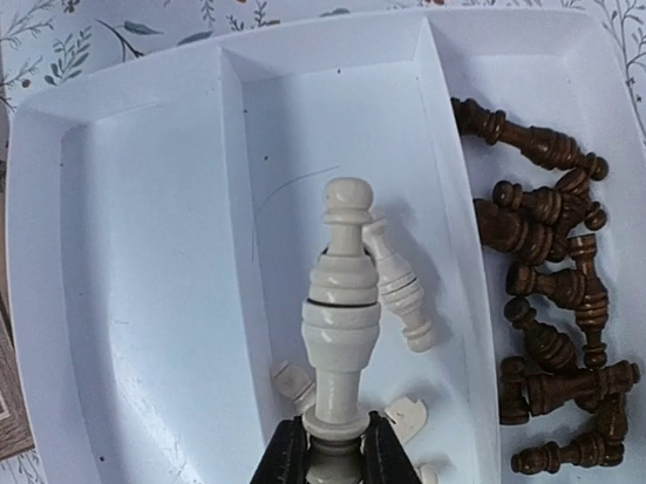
| point column 311, row 210 observed depth | 16 centimeters |
| dist point column 242, row 309 to point column 171, row 433 | 8 centimeters |
| camera-to-point column 437, row 79 distance | 13 centimeters |
| depth order point column 171, row 433 vs point column 242, row 309 - farther | point column 171, row 433 |
| far object point column 122, row 75 vs point column 297, row 472 | point column 122, row 75 |
| Euclidean point column 311, row 210–point column 365, row 308 | 8 centimeters |
| est. distance point column 437, row 79 to point column 122, row 75 | 12 centimeters |
| point column 365, row 308 depth | 8 centimeters |
